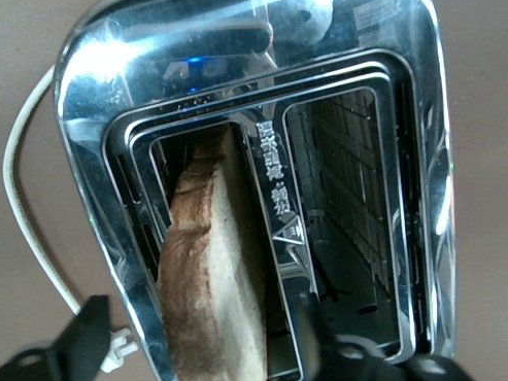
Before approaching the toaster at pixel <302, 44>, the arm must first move 35 mm to the right and 104 mm up.
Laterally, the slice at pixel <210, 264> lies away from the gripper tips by 4 mm to the right.
